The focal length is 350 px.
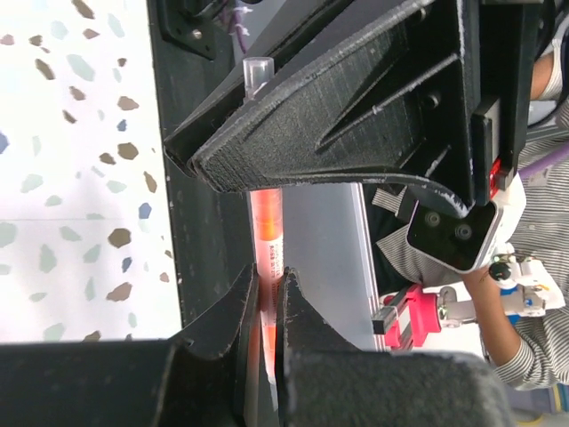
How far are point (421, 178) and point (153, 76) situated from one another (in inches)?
10.92

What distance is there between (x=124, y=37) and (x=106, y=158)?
0.112 meters

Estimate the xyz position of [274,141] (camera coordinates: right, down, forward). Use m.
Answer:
(-0.004, -0.020, 0.092)

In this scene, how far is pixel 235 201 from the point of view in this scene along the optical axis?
382mm

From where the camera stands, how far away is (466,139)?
121 millimetres

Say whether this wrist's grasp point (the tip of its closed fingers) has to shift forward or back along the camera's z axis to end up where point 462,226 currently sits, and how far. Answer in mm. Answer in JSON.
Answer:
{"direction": "forward", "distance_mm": 39}

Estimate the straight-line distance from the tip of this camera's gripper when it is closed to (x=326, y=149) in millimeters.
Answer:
65

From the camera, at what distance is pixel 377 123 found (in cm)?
11.3

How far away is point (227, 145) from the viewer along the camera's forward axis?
8.4 cm

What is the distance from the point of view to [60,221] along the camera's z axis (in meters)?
0.224

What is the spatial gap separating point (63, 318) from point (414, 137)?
22.9 centimetres

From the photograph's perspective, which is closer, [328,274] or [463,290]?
[328,274]

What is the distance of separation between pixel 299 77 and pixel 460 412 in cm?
7.9

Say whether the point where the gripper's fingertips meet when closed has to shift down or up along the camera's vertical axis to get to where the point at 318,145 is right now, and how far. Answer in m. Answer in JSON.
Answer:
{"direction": "up", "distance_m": 0.045}

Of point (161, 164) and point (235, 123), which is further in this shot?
point (161, 164)

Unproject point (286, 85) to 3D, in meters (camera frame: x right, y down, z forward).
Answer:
(-0.001, -0.033, 0.087)

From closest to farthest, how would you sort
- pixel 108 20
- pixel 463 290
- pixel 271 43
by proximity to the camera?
pixel 271 43 < pixel 108 20 < pixel 463 290

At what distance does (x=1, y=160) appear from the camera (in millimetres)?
201

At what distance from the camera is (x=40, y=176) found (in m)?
0.217

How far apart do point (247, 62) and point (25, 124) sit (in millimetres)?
198

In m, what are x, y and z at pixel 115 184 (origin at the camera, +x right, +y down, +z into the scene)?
(-0.133, -0.024, 0.263)

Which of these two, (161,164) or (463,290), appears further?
(463,290)

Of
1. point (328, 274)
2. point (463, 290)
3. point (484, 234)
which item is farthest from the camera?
point (463, 290)

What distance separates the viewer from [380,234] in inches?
47.90

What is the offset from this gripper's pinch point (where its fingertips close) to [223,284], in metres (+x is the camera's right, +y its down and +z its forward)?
(-0.058, 0.043, 0.199)

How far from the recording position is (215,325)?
84 millimetres
